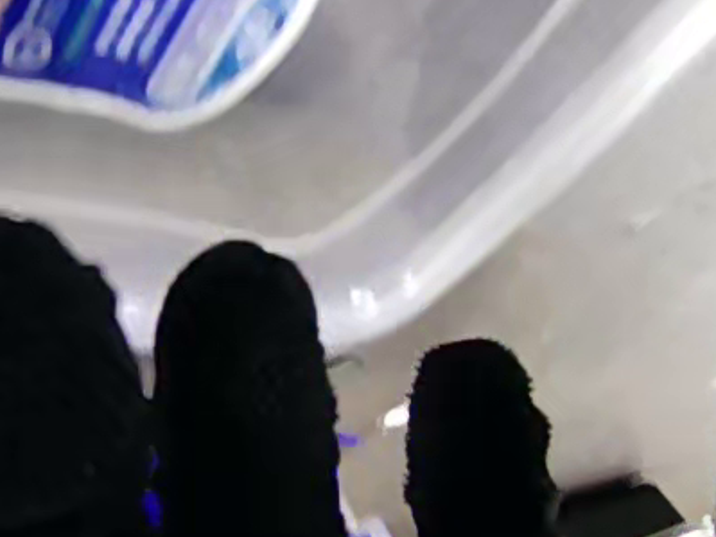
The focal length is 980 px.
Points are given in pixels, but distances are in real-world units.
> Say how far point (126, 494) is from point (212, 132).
Around 9 cm.
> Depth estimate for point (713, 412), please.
It's 47 cm away.
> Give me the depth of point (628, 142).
Close to 22 cm.
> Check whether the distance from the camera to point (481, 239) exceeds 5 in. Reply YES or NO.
YES
